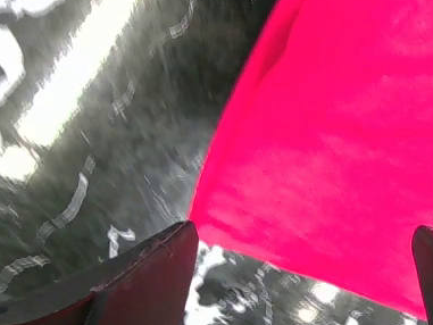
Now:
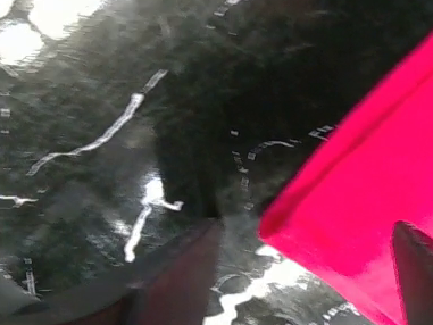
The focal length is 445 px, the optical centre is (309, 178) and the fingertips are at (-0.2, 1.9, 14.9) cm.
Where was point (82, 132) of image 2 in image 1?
[58, 207]
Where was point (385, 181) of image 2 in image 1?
[251, 177]
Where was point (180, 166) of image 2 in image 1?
[124, 208]
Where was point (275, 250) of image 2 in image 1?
[203, 242]
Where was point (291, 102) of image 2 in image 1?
[173, 151]
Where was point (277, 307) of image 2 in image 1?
[222, 280]
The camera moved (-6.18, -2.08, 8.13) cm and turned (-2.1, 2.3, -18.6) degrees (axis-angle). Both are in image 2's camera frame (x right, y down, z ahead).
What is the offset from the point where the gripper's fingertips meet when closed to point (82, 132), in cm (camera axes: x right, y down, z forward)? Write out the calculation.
Match in image 1: (58, 207)
Lens distortion: small
Corrected for the turn = (58, 207) rotated by (2.1, -2.3, 18.6) degrees = (40, 105)
Shift in x = 40 - 82 = -42 px
Pixels from centre = 40 - 309 = -269 px
Depth = (focal length · move right - pixels from centre · move ahead) / shift = (445 · (-6.18) - (-269) · 8.13) / (-42) = (-2750.1 - (-2186.97)) / (-42) = -563.13 / (-42) = 13.4 cm
Right of the camera = (x - centre x) · depth / focal length = (82 - 309) · 13.4 / 445 = -6.8 cm
Down from the camera = (y - centre y) · depth / focal length = (132 - 178) · 13.4 / 445 = -1.4 cm
Offset = (right, down, depth) - fingertips = (-6.8, -1.4, 13.4) - (-0.2, 1.9, 14.9) = (-6.6, -3.3, -1.5) cm
Is that point where the fingertips would close? no
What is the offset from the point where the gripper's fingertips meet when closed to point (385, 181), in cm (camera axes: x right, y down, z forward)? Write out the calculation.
Match in image 1: (251, 177)
Lens distortion: small
Corrected for the turn = (251, 177) rotated by (2.1, -2.3, 18.6) degrees = (239, 139)
Shift in x = 239 - 385 = -146 px
Pixels from centre = 239 - 309 = -70 px
Depth = (focal length · move right - pixels from centre · move ahead) / shift = (445 · (-6.18) - (-70) · 8.13) / (-146) = (-2750.1 - (-569.1)) / (-146) = -2181 / (-146) = 14.9 cm
Right of the camera = (x - centre x) · depth / focal length = (385 - 309) · 14.9 / 445 = 2.5 cm
Down from the camera = (y - centre y) · depth / focal length = (181 - 178) · 14.9 / 445 = 0.1 cm
Offset = (right, down, depth) - fingertips = (2.5, 0.1, 14.9) - (-0.2, 1.9, 14.9) = (2.7, -1.8, 0.0) cm
Is that point where the fingertips would close? maybe
